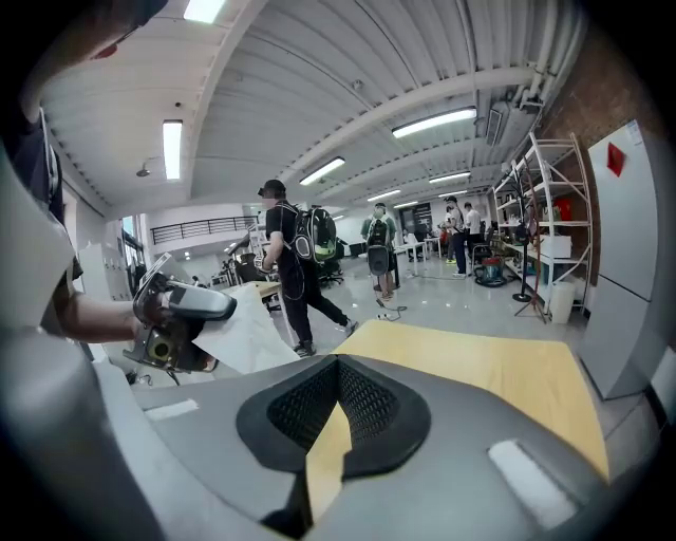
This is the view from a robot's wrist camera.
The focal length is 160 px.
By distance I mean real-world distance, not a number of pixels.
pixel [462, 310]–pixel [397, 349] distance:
196cm
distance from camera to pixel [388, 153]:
297cm
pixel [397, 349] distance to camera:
39cm
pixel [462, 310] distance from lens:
171cm
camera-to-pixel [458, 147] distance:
245cm
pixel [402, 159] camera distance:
321cm
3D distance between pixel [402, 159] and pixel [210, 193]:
463cm
